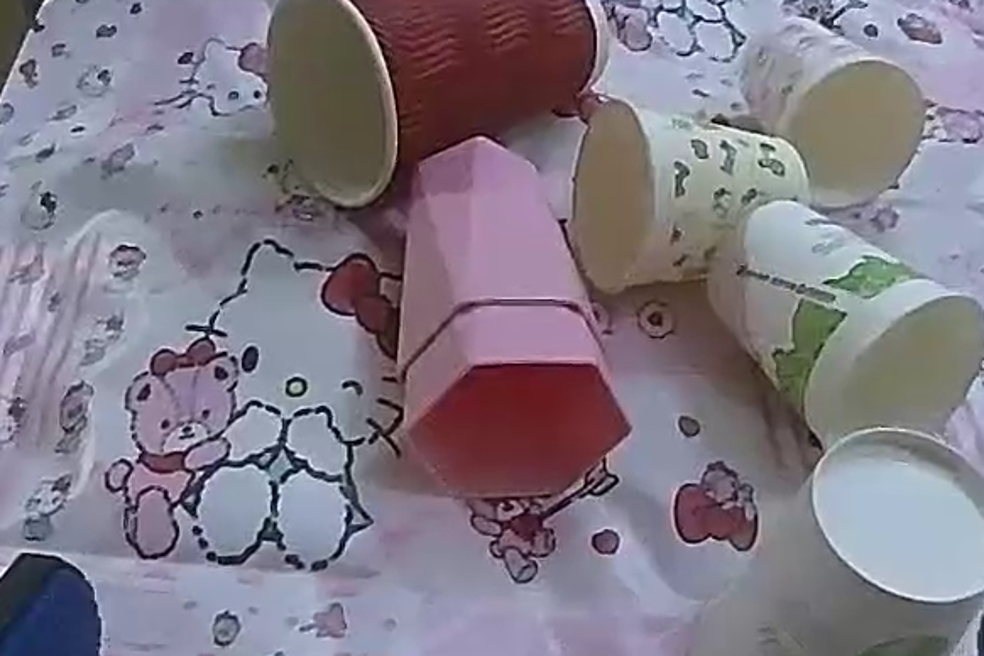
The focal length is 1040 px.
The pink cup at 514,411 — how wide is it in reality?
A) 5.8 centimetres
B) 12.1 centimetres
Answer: A) 5.8 centimetres
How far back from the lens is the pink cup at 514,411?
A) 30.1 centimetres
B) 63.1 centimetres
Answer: A) 30.1 centimetres
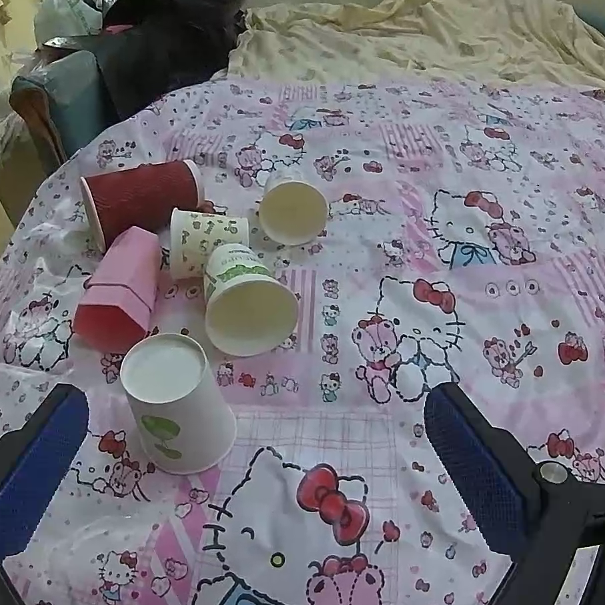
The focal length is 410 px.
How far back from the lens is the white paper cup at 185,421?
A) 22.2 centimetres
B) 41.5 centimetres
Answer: A) 22.2 centimetres
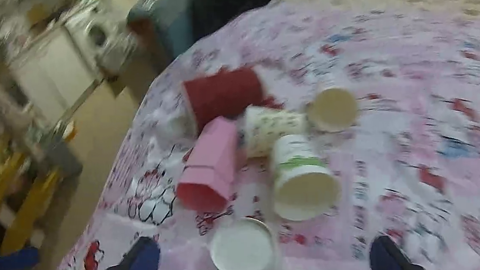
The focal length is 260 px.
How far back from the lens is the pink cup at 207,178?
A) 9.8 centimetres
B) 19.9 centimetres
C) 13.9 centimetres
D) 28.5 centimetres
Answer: D) 28.5 centimetres
